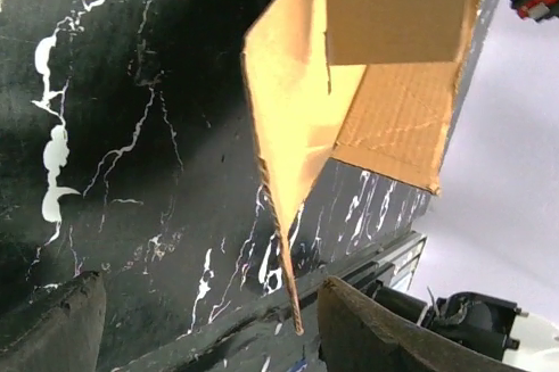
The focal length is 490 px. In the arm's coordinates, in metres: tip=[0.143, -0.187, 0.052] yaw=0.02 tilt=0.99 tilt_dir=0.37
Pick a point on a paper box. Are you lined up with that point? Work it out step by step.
Paper box: at (358, 40)
Where the gripper would land if lowered vertically: (109, 239)
Gap right in the picture ≈ 0.084 m
Gap up in the picture ≈ 0.056 m
Picture right, in the arm's axes = (cos(yaw), sin(yaw)) = (cos(0.02), sin(0.02)) = (1.000, 0.020)
Picture up, in the arm's axes = (-sin(yaw), cos(yaw)) = (-0.020, 1.000)
Move = gap right × picture right + gap up × picture up = 0.084 × (1.000, 0.020) + 0.056 × (-0.020, 1.000) = (0.083, 0.058) m
Target = tip + move = (0.143, -0.187) + (0.083, 0.058) = (0.226, -0.129) m
Distance to move = √(0.083² + 0.058²) = 0.101 m
Lined up (within 0.02 m)? 0.101 ≥ 0.02, so no
